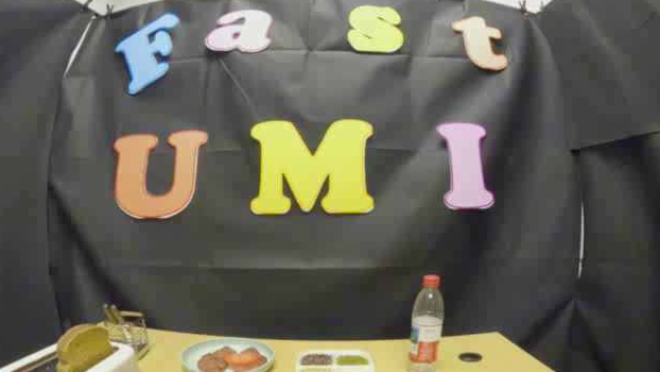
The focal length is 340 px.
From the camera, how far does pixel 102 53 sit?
1.024m

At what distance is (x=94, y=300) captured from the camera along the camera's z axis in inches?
34.34

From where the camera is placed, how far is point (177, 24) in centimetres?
108.4

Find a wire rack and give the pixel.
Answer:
(127, 328)

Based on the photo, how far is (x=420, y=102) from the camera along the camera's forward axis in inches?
41.02

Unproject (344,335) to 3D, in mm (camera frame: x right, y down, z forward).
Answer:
(41, 491, 901)

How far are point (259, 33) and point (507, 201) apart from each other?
3.436 feet

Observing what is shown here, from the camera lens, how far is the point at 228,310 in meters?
0.900

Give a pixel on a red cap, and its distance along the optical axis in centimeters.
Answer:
(432, 282), 59.8 centimeters

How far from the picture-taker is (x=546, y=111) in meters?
0.974

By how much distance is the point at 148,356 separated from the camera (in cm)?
61.1

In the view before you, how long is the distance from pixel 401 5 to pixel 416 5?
60 millimetres

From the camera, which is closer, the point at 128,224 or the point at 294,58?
the point at 128,224

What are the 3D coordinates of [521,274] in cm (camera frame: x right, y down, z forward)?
(61.2, 29.9, 92.9)

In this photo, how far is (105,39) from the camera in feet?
3.422

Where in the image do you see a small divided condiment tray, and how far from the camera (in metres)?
(336,366), 0.594 metres

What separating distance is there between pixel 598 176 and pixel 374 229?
29.68 inches

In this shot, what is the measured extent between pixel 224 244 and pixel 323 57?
750mm

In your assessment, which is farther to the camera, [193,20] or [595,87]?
[193,20]
